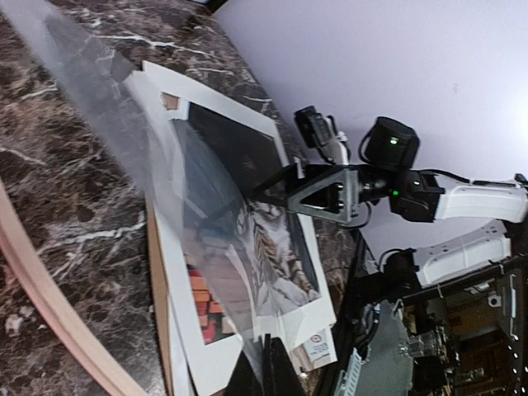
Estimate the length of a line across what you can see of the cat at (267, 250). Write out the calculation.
Actual size ≈ 16.2 cm
Opposite edges: (247, 201), (291, 308)
Apparent size = sqrt((291 - 247)^2 + (308 - 201)^2) = 116 px
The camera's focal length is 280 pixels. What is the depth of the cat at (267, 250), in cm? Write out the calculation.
Distance from the camera = focal length * actual size / apparent size = 280 * 16.2 / 116 = 39.1 cm
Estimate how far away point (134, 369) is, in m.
0.190
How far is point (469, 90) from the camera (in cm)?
48.5
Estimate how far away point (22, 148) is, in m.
0.180
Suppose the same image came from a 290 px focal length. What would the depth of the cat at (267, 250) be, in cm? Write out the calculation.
Distance from the camera = focal length * actual size / apparent size = 290 * 16.2 / 116 = 40.5 cm
